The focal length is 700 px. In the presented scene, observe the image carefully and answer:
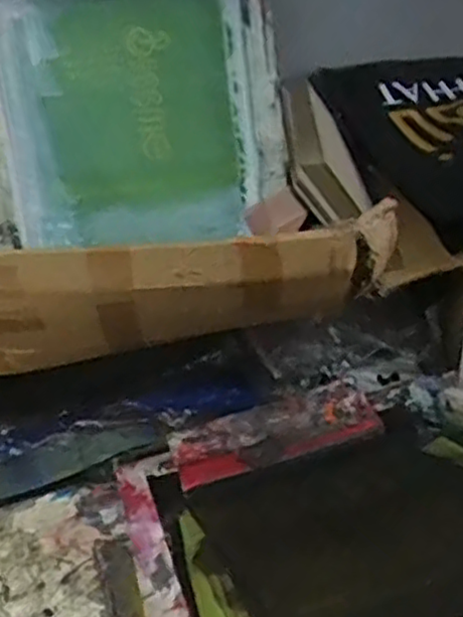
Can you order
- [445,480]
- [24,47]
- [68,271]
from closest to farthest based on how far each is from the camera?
1. [445,480]
2. [68,271]
3. [24,47]

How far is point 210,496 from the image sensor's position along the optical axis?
2.433 ft

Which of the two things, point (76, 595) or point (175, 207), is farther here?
point (175, 207)

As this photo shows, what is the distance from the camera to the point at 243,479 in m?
0.747

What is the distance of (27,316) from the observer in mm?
796

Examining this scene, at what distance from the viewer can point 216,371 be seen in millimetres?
1107

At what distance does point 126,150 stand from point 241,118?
0.150 meters

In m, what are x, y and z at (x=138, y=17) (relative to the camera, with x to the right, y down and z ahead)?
(-0.111, -0.348, 0.844)

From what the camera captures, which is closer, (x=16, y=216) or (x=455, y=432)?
(x=455, y=432)

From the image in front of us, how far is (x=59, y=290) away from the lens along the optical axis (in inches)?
30.08

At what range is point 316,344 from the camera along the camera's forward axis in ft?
3.666

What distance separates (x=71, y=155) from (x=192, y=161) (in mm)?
151

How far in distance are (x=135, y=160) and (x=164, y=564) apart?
0.522 meters

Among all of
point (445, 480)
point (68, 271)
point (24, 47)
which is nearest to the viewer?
point (445, 480)

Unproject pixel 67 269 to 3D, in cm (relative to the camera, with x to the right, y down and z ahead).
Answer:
(-17.4, -4.2, 74.8)

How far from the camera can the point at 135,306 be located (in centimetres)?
80.3

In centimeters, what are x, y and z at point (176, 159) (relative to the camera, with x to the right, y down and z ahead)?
(-7.0, -19.0, 89.8)

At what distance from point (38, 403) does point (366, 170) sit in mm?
687

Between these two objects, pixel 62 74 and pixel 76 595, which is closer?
pixel 76 595

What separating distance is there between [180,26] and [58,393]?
0.575 meters

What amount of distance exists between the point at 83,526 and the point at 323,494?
0.978 ft

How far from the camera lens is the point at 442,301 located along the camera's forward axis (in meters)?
1.064

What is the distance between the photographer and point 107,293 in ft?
2.549
